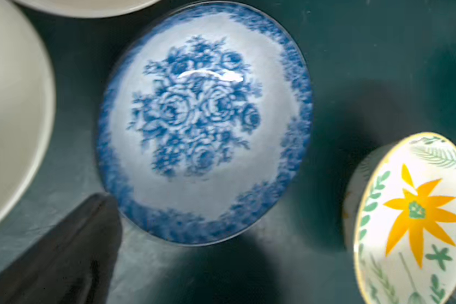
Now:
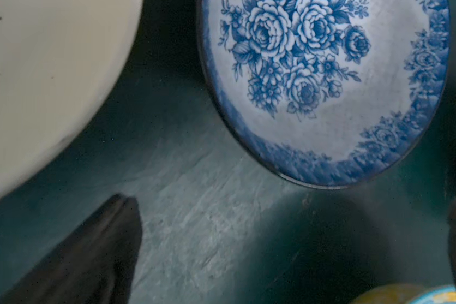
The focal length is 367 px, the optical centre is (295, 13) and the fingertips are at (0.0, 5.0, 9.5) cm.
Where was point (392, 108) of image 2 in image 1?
[264, 177]
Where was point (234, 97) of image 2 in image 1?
[132, 171]
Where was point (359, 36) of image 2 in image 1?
[253, 112]
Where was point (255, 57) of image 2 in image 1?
[162, 132]
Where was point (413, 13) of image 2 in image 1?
[290, 102]
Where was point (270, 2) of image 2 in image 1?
[179, 86]
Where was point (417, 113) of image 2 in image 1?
[279, 184]
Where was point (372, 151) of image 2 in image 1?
[238, 213]
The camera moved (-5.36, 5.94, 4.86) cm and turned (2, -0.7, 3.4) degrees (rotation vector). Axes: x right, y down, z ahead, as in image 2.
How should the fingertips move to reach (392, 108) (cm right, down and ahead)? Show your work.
Same point in image 1: (264, 177)
Lens distortion: small
Without the rotation = (264, 177) rotated by (-2, 0.7, -3.4) degrees = (278, 194)
Shift in x = 278 - 392 = -114 px
Pixels from centre = 278 - 295 = -17 px
Depth = (focal length · move right - pixels from centre · move ahead) / shift = (367 · (-5.36) - (-17) · 4.86) / (-114) = (-1967.12 - (-82.62)) / (-114) = -1884.5 / (-114) = 16.5 cm
Right of the camera ≈ 4.4 cm
Down from the camera ≈ 4.0 cm
Offset = (right, down, depth) - fingertips = (4.4, 4.0, 16.5) - (0.0, 5.0, 9.5) = (4.4, -1.0, 7.0) cm
Between the fingers? no
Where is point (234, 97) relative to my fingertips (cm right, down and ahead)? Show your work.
Same point in image 1: (132, 171)
Lens distortion: small, but non-square pixels can throw off triangulation
Depth by eye ≈ 14.6 cm
Right of the camera ≈ -2.4 cm
Down from the camera ≈ 3.1 cm
Offset = (right, down, depth) - fingertips = (-2.4, 3.1, 14.6) - (0.0, 5.0, 9.5) = (-2.4, -1.9, 5.1) cm
Between the fingers? no
